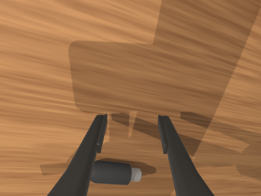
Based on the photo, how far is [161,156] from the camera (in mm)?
201

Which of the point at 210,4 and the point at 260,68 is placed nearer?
the point at 210,4

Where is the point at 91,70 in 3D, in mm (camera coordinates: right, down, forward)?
(-27, -19, 136)

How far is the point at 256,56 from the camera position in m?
0.168

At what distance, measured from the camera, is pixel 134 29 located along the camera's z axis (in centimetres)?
13.0

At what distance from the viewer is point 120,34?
12.9cm

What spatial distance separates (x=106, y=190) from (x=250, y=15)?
205mm

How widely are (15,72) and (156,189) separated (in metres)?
0.191

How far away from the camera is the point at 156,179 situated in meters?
0.218

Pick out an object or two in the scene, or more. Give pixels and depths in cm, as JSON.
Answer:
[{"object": "plug", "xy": [114, 173], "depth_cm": 17.1}]

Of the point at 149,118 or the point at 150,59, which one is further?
the point at 149,118

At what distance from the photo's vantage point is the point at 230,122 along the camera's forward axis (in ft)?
0.667

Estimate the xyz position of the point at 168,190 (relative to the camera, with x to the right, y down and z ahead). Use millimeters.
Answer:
(46, 111, 235)

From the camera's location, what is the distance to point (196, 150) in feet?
0.694

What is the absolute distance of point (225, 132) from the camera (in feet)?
0.686

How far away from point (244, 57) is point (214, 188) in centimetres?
18.4

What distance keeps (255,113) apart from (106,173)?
0.542ft
